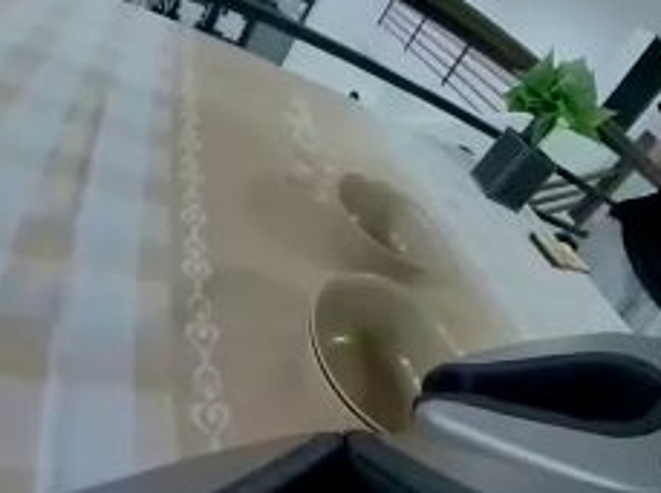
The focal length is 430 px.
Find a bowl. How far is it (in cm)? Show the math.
Location: (379, 338)
Endpoints: (333, 387), (419, 301)
Span in the image = sqrt((419 - 333)**2 + (387 - 301)**2) = 122 px
Physical span ~ 7.9 cm
Distance = focal length * physical span / span in the image = 430 * 7.9 / 122 = 27.8 cm
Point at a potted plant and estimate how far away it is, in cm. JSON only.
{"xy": [558, 90], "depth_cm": 60.4}
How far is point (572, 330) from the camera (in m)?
0.526
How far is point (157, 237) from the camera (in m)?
0.272
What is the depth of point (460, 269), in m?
0.480
